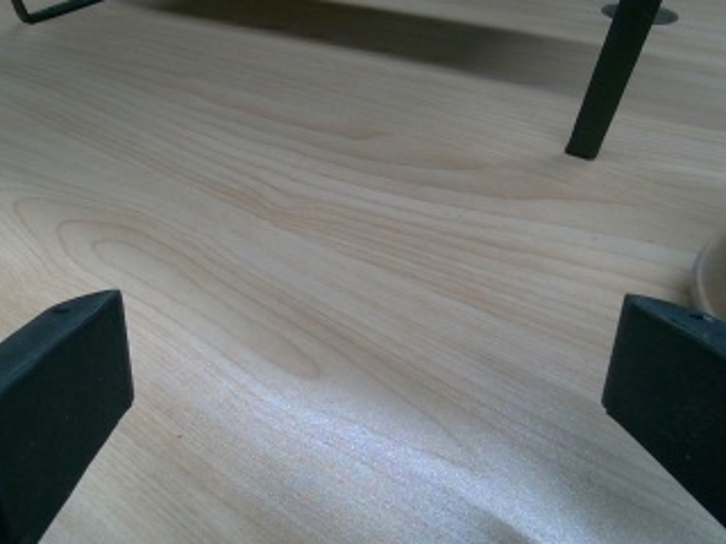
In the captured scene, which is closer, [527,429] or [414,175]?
[527,429]

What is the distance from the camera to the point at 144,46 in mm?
419

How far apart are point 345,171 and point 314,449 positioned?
17.1 cm

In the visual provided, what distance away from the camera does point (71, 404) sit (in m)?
0.070

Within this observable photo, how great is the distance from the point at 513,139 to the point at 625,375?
0.824 ft

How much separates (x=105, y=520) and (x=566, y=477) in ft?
0.475

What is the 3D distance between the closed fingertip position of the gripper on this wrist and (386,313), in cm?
9.8

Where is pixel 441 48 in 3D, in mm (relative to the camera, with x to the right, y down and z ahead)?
(66, -191, 428)

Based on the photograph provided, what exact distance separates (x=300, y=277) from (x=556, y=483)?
0.126 metres

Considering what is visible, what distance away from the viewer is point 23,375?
0.060 metres

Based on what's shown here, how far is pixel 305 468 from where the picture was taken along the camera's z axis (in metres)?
0.160

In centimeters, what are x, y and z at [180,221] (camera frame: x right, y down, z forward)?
(-9.4, -2.6, 24.8)

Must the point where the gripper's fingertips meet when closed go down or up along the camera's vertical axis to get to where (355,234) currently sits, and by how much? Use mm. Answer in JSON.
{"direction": "up", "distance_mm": 25}

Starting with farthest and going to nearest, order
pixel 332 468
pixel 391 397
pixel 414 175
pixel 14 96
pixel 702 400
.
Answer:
pixel 14 96
pixel 414 175
pixel 391 397
pixel 332 468
pixel 702 400

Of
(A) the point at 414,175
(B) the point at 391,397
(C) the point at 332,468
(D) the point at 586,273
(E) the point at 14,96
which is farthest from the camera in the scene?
(E) the point at 14,96

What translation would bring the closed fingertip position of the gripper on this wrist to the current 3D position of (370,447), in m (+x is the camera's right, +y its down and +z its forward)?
(0.003, 0.053, 0.054)

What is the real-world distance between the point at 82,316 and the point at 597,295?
208mm

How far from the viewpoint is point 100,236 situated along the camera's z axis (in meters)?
0.236

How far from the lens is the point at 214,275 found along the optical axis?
220mm

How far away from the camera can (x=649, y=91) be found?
1.239 ft

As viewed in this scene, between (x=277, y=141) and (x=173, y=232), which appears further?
(x=277, y=141)

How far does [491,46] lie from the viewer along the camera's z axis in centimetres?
43.6

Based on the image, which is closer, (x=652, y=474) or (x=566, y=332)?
(x=652, y=474)

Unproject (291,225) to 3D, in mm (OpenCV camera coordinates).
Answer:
(-37, -24, 249)

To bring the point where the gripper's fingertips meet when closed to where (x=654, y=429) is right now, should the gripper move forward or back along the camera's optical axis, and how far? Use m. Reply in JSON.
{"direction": "back", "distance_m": 0.022}

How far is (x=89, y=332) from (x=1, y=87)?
1.286 feet

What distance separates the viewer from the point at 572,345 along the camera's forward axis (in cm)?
20.3
